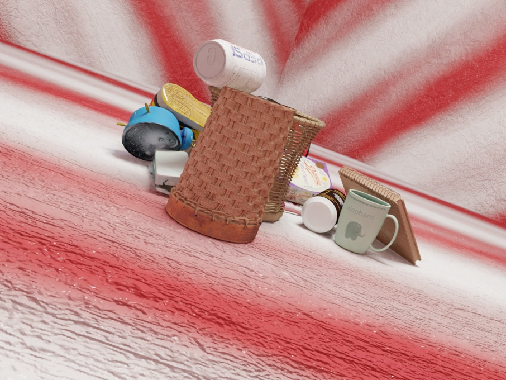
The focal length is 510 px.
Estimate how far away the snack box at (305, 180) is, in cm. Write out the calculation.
Opposite edges: (317, 161), (300, 204)
Physical size ≈ 10.5 cm
Apparent size = √((317 − 300)² + (204 − 161)²) = 46 px
Distance from the camera = focal length × physical size / apparent size = 510 × 10.5 / 46 = 116.4 cm
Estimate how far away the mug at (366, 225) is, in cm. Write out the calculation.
Opposite edges: (339, 215), (396, 236)
Physical size ≈ 11.4 cm
Apparent size = √((396 − 339)² + (236 − 215)²) = 61 px
Distance from the camera = focal length × physical size / apparent size = 510 × 11.4 / 61 = 95.3 cm
